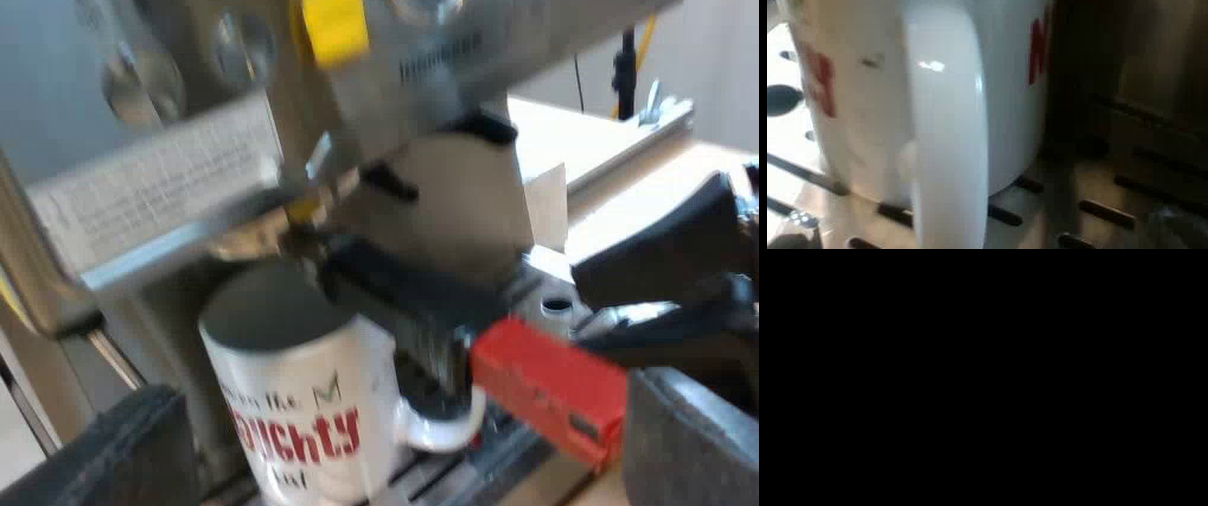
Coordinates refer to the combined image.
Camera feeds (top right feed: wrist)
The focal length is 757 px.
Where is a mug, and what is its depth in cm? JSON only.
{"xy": [910, 6], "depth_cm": 18.0}
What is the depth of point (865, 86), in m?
0.20
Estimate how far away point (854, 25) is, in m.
0.19
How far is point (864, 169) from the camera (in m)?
0.23
